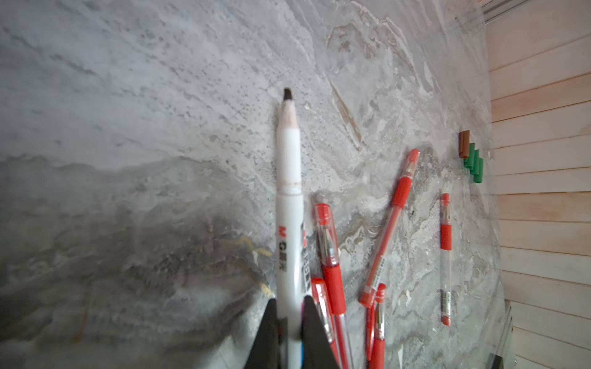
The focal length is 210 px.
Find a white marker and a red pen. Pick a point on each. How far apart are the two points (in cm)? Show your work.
White marker: at (292, 269), depth ≈ 8.0 cm
Red pen: at (403, 188), depth ≈ 18.6 cm
Offset in the image plane ≈ 10.5 cm
Depth offset = 18.6 - 8.0 = 10.6 cm
Distance = sqrt(offset in the image plane^2 + depth offset^2) = sqrt(10.5^2 + 10.6^2) = 14.9 cm
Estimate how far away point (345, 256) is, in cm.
14.5
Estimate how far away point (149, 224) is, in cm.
7.7
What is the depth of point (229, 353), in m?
0.09
